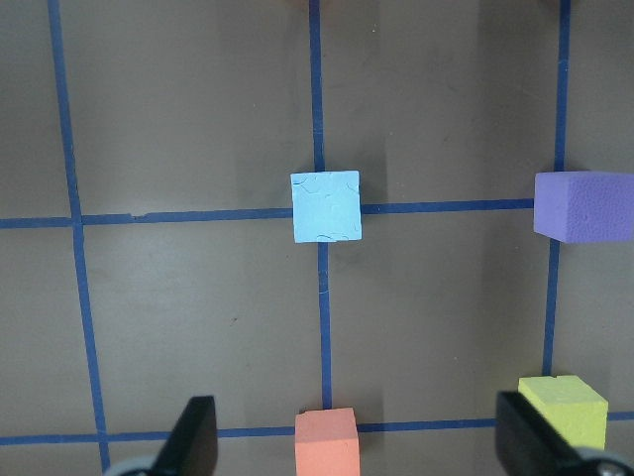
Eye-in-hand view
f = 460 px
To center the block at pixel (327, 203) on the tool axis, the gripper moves 1 centimetre left and 6 centimetres up.
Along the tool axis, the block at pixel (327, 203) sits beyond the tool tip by 25 centimetres.
